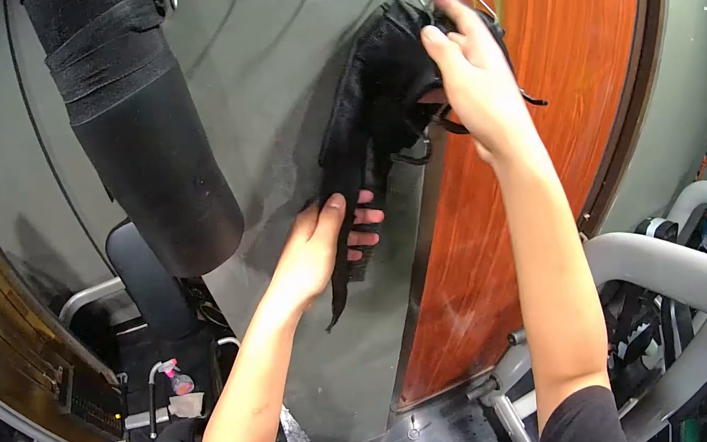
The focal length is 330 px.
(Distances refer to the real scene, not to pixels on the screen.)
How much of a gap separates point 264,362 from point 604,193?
3.263 feet

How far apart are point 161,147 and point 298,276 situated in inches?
6.50

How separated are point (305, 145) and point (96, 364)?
199.3 cm

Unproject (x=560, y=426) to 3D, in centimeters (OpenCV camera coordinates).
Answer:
(18.2, 17.2, 19.5)

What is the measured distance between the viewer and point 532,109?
1.590 ft

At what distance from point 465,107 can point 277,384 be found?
0.31 m

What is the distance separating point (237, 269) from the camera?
0.39 meters

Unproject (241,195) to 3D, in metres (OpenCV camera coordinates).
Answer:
(-0.118, -0.029, 0.329)

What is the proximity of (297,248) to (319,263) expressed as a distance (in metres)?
0.03

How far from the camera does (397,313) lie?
595mm

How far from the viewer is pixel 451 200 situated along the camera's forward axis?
56.0cm

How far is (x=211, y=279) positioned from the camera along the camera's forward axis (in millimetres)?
392

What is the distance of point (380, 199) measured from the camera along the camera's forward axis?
0.39m

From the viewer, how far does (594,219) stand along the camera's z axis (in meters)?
0.80

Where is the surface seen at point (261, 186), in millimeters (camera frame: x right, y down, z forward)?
(-98, -38, 335)

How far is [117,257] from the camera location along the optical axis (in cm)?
106.1

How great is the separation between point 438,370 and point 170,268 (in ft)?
3.65

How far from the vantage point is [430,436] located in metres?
1.21
